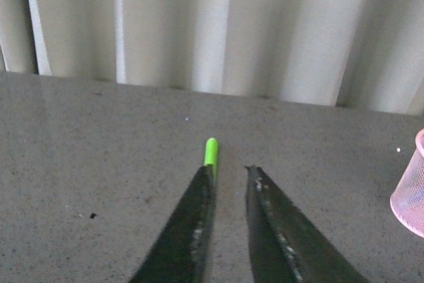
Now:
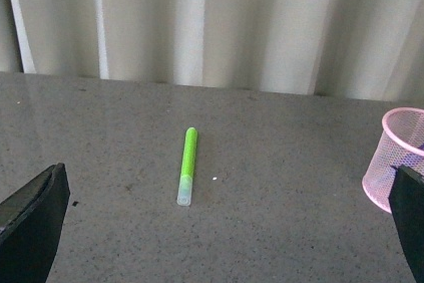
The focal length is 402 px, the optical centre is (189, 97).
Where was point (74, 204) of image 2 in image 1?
[92, 216]
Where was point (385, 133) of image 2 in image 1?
[418, 152]
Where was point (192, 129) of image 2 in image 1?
[213, 140]
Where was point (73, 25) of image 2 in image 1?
[91, 27]
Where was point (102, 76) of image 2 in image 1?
[119, 81]
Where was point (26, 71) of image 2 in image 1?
[41, 73]
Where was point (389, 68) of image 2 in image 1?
[416, 81]
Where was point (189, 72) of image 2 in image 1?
[209, 79]
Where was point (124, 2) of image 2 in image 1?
[145, 6]
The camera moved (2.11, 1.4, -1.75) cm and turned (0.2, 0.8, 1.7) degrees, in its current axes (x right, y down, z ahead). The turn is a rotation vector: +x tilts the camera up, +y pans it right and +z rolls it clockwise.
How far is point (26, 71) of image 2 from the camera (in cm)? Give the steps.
In image 1: (41, 73)
Lens distortion: small
With the camera's turn undone = (41, 73) rotated by (-0.2, -0.8, -1.7) degrees = (34, 79)
Disparity in x = 34 - 26 = 8 px, too small to triangulate
Estimated depth ≈ 71.0 cm
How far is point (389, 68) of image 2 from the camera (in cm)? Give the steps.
In image 1: (416, 81)
Lens distortion: small
With the camera's turn undone = (416, 81) rotated by (-0.2, -0.8, -1.7) degrees = (408, 76)
Disparity in x = 408 - 389 = 19 px
Pixels from centre = 408 - 189 = 219 px
Depth = (focal length × move right - pixels from centre × move ahead) / disparity = (402 × 2.11 - 219 × (-1.75)) / 19 = (848.22 - (-383.25)) / 19 = 1231.47 / 19 = 64.8 cm
